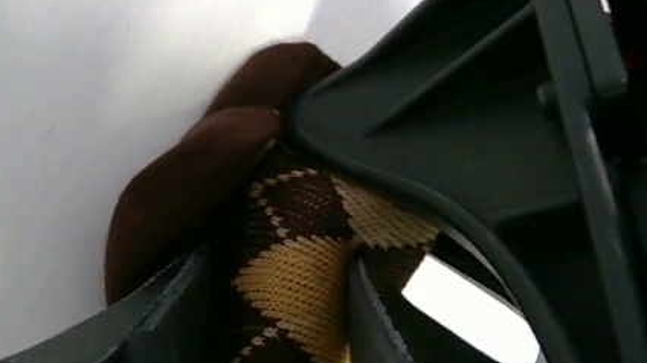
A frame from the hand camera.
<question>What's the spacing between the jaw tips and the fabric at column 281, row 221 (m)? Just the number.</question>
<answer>0.018</answer>
